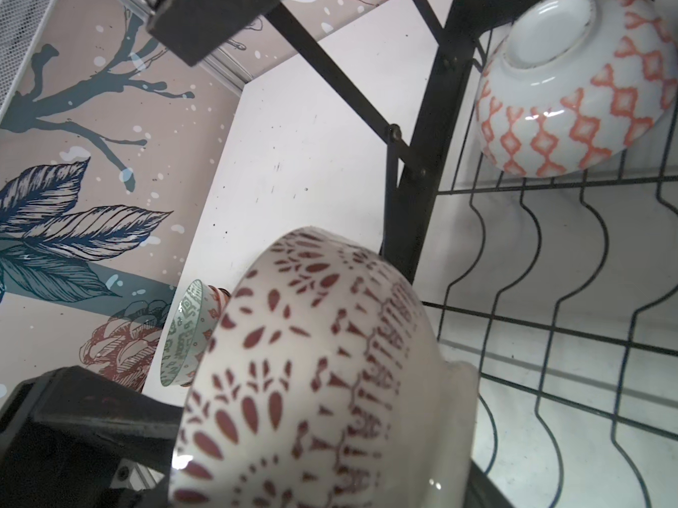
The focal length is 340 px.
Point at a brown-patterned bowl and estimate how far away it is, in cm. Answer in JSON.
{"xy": [329, 425], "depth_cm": 7.3}
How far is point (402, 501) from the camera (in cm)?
8.1
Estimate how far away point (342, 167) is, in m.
0.431
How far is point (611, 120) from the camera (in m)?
0.196
